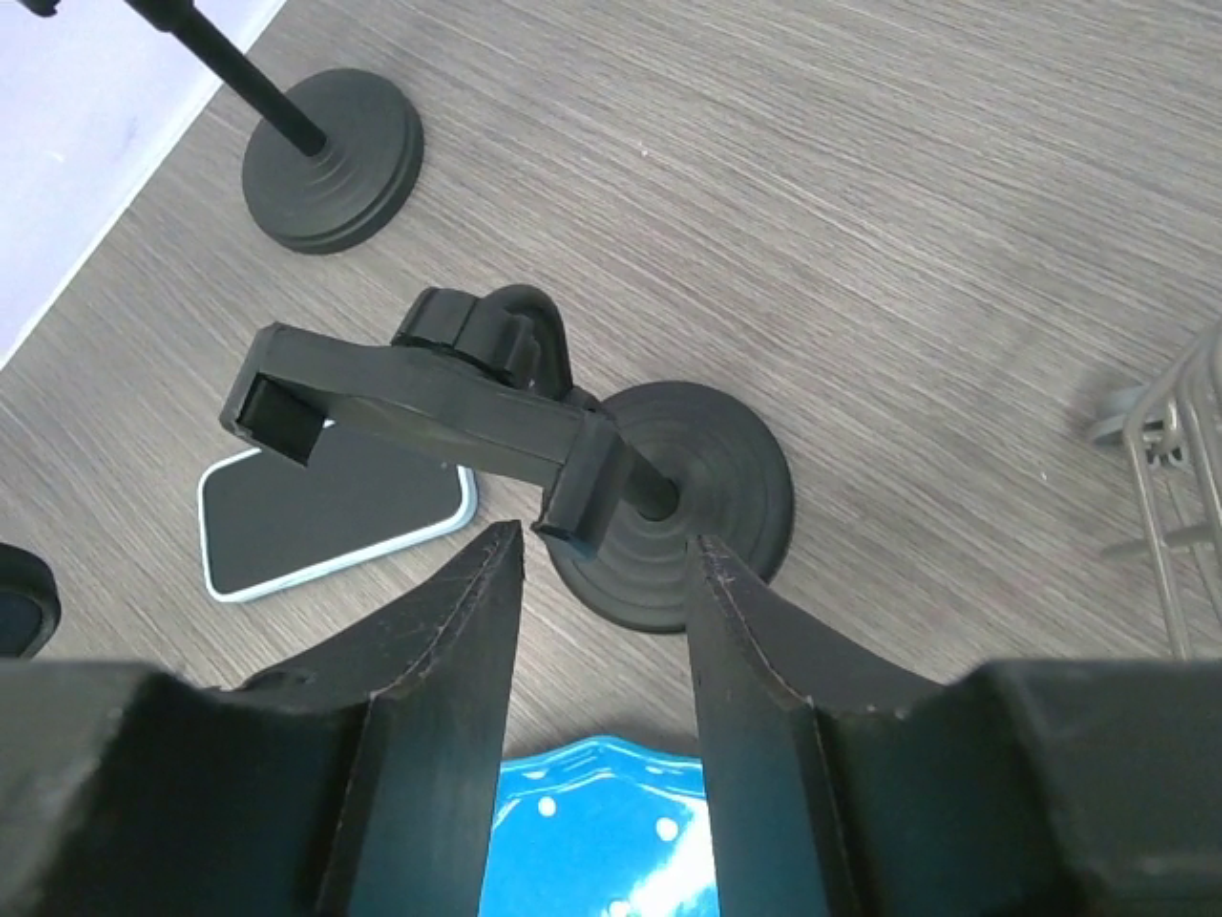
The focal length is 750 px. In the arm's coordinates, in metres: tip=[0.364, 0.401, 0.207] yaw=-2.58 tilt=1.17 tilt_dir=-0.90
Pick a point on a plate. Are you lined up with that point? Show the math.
Plate: at (600, 820)
Spot straight below the gripper: (599, 547)
Offset right in the picture ≈ -0.052 m
Offset up in the picture ≈ -0.082 m
Picture right, in the arm's axes = (cos(yaw), sin(yaw)) = (cos(-2.58), sin(-2.58)) = (-0.846, -0.533)
Picture up, in the arm's axes = (-sin(yaw), cos(yaw)) = (0.533, -0.846)
Move = offset right × picture right + offset up × picture up = -0.052 × (-0.846, -0.533) + (-0.082) × (0.533, -0.846) = (0.000, 0.097) m
Target = tip + move = (0.364, 0.401) + (0.000, 0.097) = (0.364, 0.498) m
Length of the move = √(0.000² + 0.097²) = 0.097 m
Lined up (within 0.02 m)? 0.097 ≥ 0.02, so no
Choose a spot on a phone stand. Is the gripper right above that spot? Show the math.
Phone stand: at (652, 486)
Spot straight below the gripper: (599, 547)
Offset right in the picture ≈ -0.018 m (measured parallel to the ground, though from here the point appears right of the landing spot)
Offset up in the picture ≈ 0.046 m
Picture right, in the arm's axes = (cos(yaw), sin(yaw)) = (cos(-2.58), sin(-2.58)) = (-0.846, -0.533)
Picture up, in the arm's axes = (-sin(yaw), cos(yaw)) = (0.533, -0.846)
Move = offset right × picture right + offset up × picture up = -0.018 × (-0.846, -0.533) + 0.046 × (0.533, -0.846) = (0.040, -0.029) m
Target = tip + move = (0.364, 0.401) + (0.040, -0.029) = (0.404, 0.372) m
Length of the move = √(0.040² + (-0.029)²) = 0.049 m
Lined up (within 0.02 m)? 0.049 ≥ 0.02, so no
